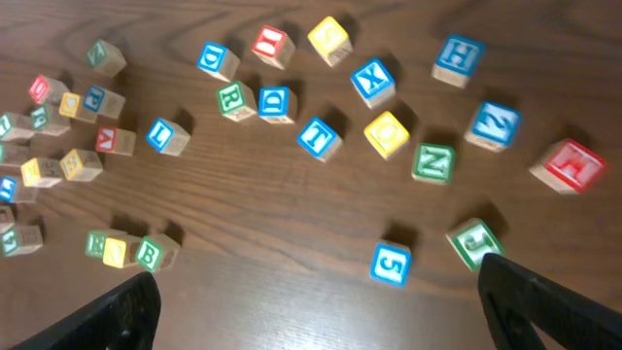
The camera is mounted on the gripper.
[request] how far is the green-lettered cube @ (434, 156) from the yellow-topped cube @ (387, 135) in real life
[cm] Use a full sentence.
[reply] The straight-line distance between the yellow-topped cube @ (387, 135) and the green-lettered cube @ (434, 156) is 4.4 cm.
